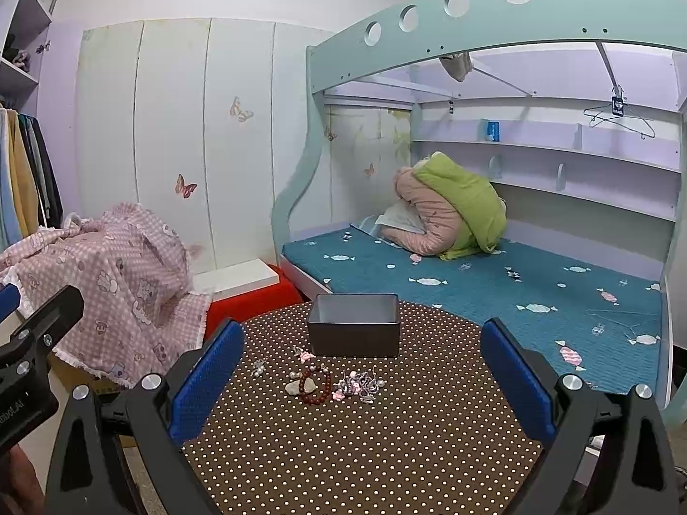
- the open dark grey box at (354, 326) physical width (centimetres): 14.3
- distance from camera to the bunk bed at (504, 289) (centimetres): 117.5
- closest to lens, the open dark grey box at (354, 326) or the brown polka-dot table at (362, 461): brown polka-dot table
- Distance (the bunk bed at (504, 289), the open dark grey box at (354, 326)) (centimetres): 98.6
